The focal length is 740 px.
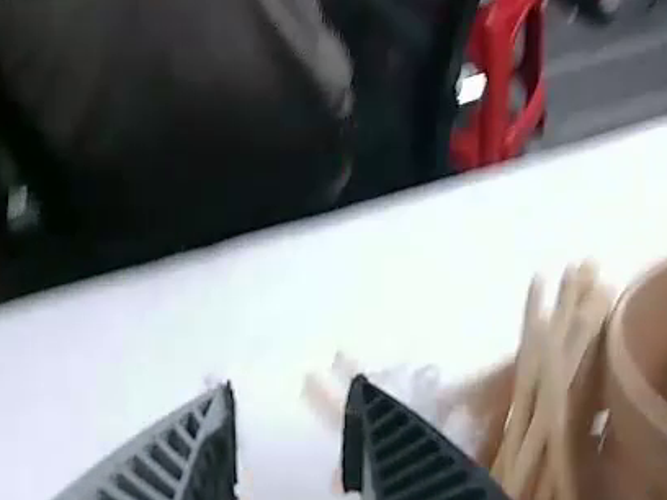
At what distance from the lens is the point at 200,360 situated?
0.39 m

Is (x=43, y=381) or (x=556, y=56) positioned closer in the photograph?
(x=43, y=381)

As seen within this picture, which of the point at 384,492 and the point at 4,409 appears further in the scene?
the point at 4,409

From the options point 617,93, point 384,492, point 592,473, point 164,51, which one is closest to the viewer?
point 384,492

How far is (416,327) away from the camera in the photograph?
40.4 centimetres

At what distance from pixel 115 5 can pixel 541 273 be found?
31.5cm

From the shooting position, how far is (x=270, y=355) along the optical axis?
15.47 inches

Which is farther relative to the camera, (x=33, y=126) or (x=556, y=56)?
(x=556, y=56)

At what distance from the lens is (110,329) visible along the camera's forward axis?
1.341ft

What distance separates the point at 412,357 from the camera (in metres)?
0.39

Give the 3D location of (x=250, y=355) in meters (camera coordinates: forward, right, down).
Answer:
(0.393, -0.044, 0.056)

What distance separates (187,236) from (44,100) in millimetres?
186

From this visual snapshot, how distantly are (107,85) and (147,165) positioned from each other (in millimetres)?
88

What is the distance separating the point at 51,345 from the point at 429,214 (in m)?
0.23

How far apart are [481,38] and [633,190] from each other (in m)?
0.72

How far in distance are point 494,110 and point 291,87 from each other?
2.166 ft

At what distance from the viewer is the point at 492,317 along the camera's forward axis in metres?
0.41

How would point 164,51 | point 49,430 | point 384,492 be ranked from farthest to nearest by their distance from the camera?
point 164,51
point 49,430
point 384,492

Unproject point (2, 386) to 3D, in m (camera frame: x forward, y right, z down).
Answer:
(0.389, -0.179, 0.074)

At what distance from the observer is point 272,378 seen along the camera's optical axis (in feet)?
1.26

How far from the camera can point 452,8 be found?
0.58 meters

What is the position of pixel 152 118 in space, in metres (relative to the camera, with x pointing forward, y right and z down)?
(0.565, -0.140, -0.102)

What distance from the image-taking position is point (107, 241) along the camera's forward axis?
64.8cm
